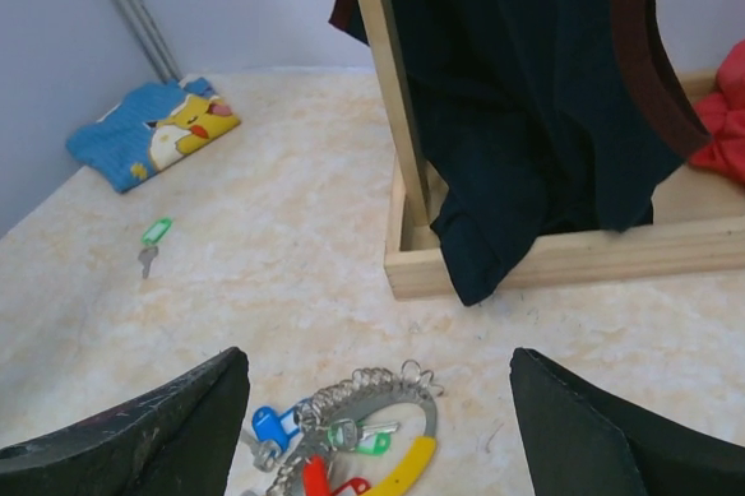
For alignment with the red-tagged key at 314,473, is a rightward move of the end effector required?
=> no
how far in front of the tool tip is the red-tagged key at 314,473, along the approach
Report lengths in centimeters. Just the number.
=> 4.9
